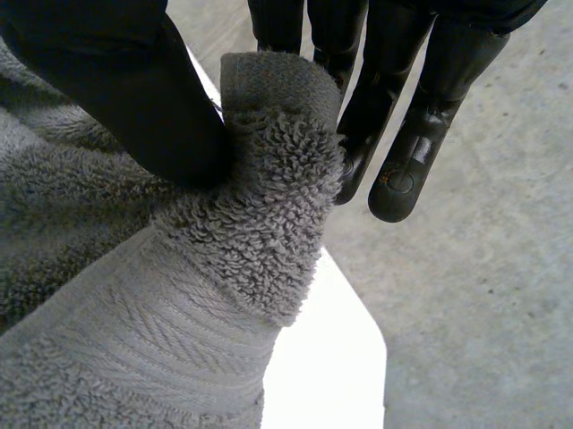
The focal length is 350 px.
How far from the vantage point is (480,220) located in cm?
58.2

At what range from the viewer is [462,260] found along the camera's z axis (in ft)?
1.994

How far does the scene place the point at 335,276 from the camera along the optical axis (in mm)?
646

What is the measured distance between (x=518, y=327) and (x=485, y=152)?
0.314 metres

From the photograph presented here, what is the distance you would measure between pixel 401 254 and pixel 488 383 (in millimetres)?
297

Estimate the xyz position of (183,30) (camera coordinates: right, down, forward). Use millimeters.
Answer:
(-188, -339, 656)

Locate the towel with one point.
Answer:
(243, 224)

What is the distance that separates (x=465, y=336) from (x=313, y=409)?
392 millimetres

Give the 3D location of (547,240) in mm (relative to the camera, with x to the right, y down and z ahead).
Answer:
(422, 47, 558)

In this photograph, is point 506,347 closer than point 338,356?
No

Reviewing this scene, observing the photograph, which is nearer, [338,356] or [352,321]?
[338,356]

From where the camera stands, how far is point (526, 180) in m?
0.546

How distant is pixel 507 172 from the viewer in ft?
1.807

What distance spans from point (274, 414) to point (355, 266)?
1.237 feet

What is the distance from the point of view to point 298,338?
43.6 cm

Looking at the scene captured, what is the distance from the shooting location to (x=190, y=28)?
651mm

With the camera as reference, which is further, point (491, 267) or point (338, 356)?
point (491, 267)

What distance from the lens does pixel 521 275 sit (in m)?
0.584
